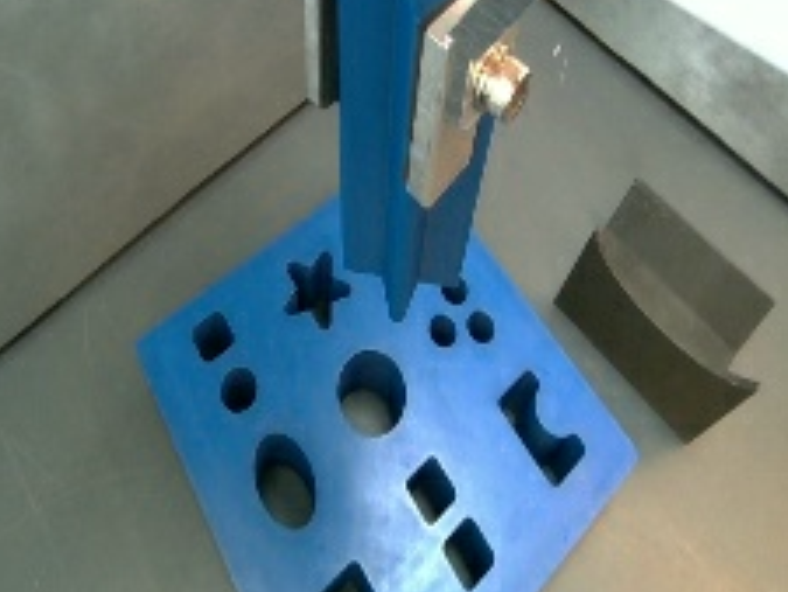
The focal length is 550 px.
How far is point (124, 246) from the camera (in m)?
0.425
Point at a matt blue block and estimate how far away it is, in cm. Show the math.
Position in the image: (506, 488)
Endpoints: (230, 561), (544, 332)
Size in pixels = √((544 - 230)² + (561 - 332)²) = 389 px
True size ≈ 22.5 cm
Depth = focal length · true size / size in pixels = 550 · 22.5 / 389 = 31.8 cm
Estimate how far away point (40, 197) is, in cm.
39.0
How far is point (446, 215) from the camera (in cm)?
17.3
